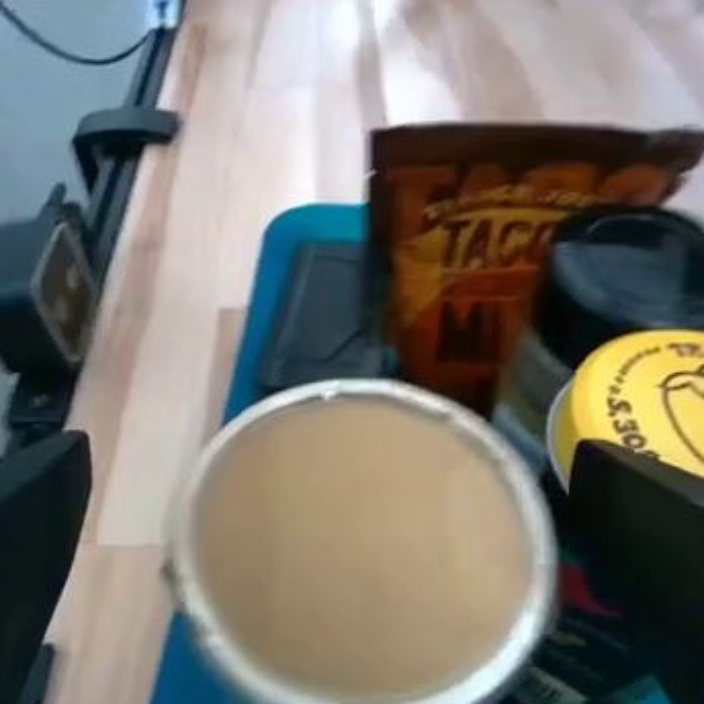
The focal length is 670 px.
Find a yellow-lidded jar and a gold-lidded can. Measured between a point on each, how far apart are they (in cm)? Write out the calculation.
Yellow-lidded jar: pixel (686, 396), depth ~ 11.6 cm
Gold-lidded can: pixel (363, 541), depth ~ 10.4 cm
Gap in the image plane ~ 6.2 cm
Depth gap = 11.6 - 10.4 = 1.2 cm
Straight-line distance = sqrt(gap in the image plane**2 + depth gap**2) = sqrt(6.2**2 + 1.2**2) = 6.3 cm
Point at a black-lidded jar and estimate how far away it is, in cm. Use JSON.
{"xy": [645, 273], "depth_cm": 14.4}
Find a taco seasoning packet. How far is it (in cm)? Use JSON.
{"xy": [475, 185], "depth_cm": 17.0}
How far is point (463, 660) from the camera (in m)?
0.093
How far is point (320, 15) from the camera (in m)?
0.494
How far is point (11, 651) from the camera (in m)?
0.081
